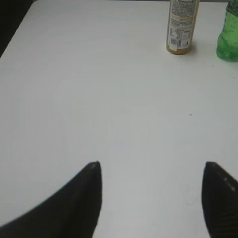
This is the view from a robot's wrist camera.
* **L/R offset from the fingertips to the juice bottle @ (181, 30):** 6 centimetres to the right
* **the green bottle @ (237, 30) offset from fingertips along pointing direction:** 37 centimetres
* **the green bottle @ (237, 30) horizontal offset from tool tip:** 16 centimetres to the right
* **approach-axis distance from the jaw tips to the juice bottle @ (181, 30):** 40 centimetres
